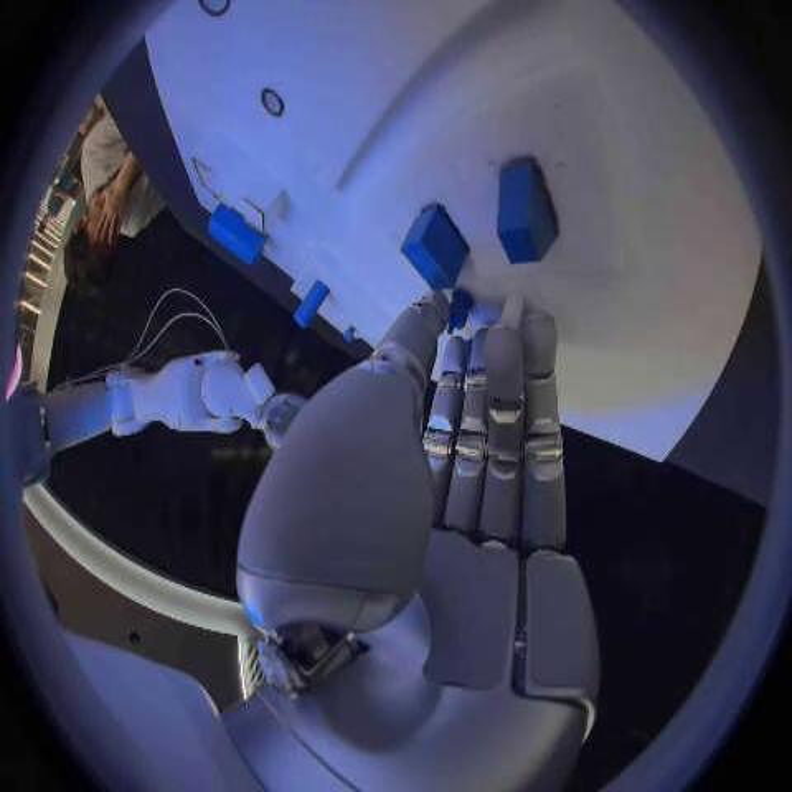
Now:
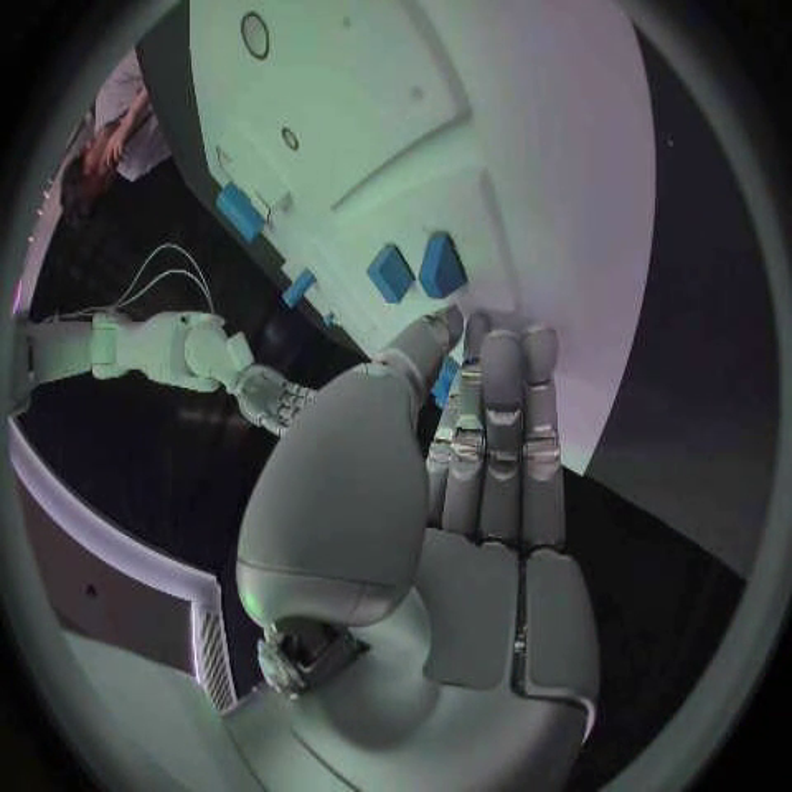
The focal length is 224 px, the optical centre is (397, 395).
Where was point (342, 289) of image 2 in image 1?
[362, 295]
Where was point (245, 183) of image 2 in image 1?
[232, 195]
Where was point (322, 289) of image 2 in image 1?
[338, 300]
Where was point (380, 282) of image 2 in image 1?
[423, 262]
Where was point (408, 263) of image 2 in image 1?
[458, 227]
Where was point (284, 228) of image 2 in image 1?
[286, 239]
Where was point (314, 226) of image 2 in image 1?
[319, 222]
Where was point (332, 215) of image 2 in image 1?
[340, 195]
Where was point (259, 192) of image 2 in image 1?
[248, 197]
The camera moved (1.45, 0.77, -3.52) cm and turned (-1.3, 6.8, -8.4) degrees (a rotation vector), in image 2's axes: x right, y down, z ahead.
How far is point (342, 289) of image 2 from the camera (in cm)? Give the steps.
Match in image 1: (362, 295)
Lens distortion: too large to triangulate
Estimated depth ≈ 21.1 cm
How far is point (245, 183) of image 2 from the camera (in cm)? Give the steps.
Match in image 1: (232, 195)
Lens distortion: too large to triangulate
Estimated depth ≈ 14.1 cm
